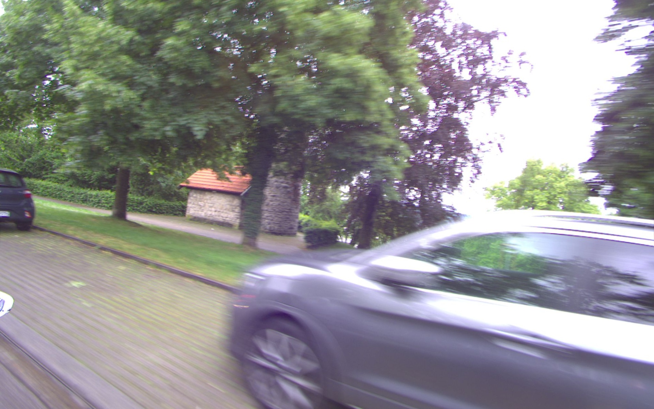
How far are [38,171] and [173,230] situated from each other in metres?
27.5

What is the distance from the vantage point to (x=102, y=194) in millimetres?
25896

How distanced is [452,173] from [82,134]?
47.3ft

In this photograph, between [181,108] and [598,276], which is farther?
[181,108]

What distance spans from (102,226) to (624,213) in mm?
17462

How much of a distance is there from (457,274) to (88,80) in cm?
691

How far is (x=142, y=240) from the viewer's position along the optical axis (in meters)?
8.47

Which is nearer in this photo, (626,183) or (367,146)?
(626,183)

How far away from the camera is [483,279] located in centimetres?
302

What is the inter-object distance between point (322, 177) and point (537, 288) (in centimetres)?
1209

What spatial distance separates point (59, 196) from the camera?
28.6m

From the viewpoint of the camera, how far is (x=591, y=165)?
6.96 metres

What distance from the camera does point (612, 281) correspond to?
1.63 m

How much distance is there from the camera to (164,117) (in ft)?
24.3

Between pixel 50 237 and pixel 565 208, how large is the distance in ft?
170

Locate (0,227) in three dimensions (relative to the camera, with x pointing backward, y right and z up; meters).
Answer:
(-8.82, -8.60, -0.36)

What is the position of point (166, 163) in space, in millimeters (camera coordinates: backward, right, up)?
(-17080, -8238, 2452)

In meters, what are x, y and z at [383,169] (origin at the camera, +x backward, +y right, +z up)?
(-9.58, 1.57, 1.20)

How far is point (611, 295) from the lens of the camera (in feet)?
5.19

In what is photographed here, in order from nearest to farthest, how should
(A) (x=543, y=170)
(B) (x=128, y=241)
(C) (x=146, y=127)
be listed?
(C) (x=146, y=127), (B) (x=128, y=241), (A) (x=543, y=170)

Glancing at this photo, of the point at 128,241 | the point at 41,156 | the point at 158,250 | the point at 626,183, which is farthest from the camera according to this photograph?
the point at 41,156

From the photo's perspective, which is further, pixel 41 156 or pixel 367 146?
pixel 41 156

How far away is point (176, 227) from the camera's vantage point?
1981cm
